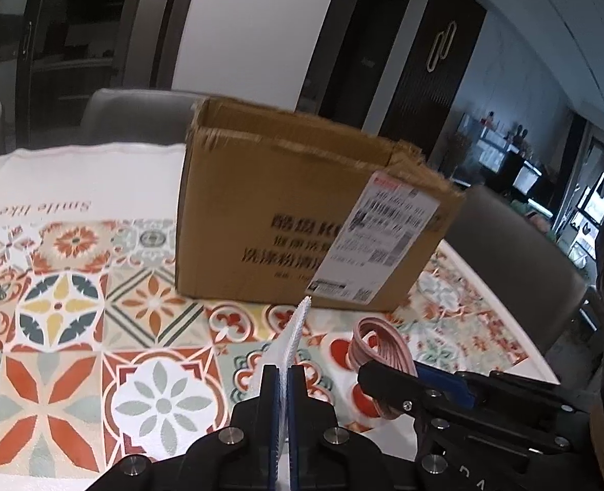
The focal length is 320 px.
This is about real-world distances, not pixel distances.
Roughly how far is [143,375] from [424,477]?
0.639 feet

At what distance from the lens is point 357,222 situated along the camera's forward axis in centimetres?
24.4

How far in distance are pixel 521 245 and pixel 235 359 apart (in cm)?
55.5

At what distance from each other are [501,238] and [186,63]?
1.271m

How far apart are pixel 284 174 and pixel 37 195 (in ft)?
1.204

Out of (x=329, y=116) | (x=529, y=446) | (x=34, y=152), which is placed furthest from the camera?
(x=329, y=116)

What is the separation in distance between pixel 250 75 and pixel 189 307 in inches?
50.36

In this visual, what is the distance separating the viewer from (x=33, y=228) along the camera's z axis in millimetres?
267

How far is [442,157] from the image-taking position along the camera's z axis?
2774 mm

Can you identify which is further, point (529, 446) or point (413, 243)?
point (413, 243)

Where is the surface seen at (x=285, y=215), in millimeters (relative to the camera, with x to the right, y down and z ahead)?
(-12, -22, 228)

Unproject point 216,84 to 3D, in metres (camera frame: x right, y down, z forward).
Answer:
(-0.351, -0.710, 1.210)

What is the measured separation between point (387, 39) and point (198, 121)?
2.931 meters

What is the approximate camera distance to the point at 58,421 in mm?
132

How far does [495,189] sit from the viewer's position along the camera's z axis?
3209 millimetres

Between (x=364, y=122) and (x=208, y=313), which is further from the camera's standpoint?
(x=364, y=122)

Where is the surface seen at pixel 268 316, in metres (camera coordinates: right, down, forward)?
(-0.029, 0.063, 0.272)

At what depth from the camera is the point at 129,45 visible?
1.106 m

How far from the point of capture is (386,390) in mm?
133

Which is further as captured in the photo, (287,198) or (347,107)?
(347,107)

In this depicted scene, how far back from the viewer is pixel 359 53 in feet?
9.095

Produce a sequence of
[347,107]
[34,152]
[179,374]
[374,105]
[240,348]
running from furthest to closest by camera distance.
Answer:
[347,107] → [374,105] → [34,152] → [240,348] → [179,374]

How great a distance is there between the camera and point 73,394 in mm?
151
